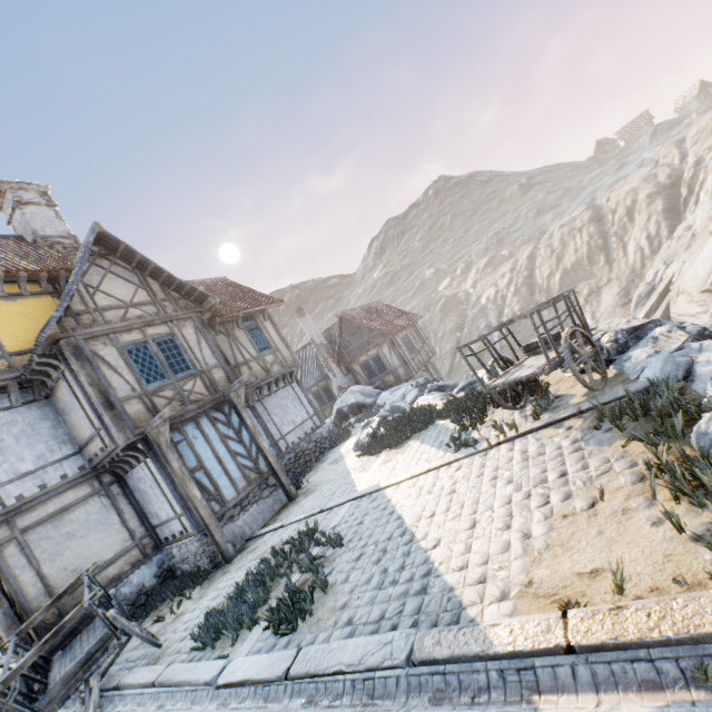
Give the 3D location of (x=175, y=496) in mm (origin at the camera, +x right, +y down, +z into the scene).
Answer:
(-4749, 3697, 9352)

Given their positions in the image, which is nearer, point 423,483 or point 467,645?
point 467,645

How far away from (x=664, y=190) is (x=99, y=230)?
2070 inches

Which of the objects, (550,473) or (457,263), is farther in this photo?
(457,263)

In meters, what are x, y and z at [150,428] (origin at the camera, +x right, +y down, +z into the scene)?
(-5.25, 1.86, 9.10)

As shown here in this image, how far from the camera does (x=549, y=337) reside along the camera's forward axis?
6.01 metres

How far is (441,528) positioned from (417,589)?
104cm

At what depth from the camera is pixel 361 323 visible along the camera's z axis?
74.8 ft

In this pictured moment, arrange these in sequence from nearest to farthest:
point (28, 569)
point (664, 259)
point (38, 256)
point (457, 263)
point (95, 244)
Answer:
point (28, 569) → point (95, 244) → point (38, 256) → point (664, 259) → point (457, 263)

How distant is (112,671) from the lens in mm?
6988

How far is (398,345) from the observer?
74.9 ft

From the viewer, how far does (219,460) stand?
10.6 metres

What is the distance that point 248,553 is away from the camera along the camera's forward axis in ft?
29.3

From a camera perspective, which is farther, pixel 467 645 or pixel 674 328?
pixel 674 328

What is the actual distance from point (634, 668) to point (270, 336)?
49.4 feet

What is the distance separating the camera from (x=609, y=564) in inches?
112

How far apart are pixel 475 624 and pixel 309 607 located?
277 cm

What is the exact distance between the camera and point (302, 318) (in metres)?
24.5

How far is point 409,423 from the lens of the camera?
10.9 m

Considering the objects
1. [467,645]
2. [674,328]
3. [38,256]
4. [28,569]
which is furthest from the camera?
[38,256]

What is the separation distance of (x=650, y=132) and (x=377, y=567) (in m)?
89.7

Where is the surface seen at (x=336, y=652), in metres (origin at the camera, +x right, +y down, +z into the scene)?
(-0.21, 3.16, 3.79)

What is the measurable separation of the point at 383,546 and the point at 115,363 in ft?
27.7
